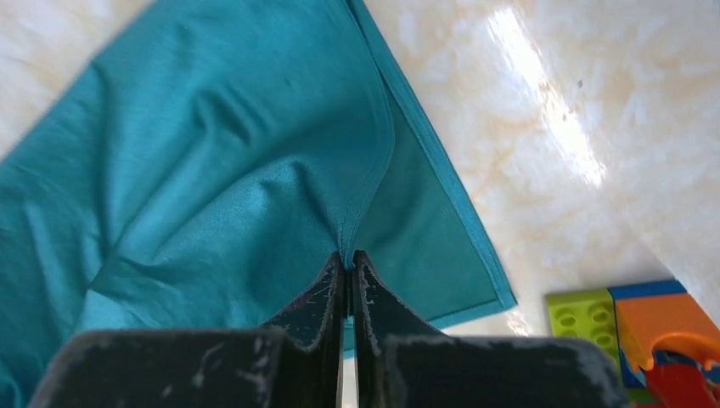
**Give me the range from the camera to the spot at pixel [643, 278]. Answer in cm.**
19.3 centimetres.

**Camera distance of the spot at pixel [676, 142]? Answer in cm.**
16.4 centimetres.

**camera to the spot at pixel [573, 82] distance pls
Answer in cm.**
16.2 centimetres.

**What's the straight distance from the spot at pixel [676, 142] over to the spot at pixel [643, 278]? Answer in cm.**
7.4 centimetres.

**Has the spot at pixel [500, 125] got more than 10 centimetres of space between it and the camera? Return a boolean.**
True

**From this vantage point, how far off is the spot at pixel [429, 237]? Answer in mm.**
208 millimetres.

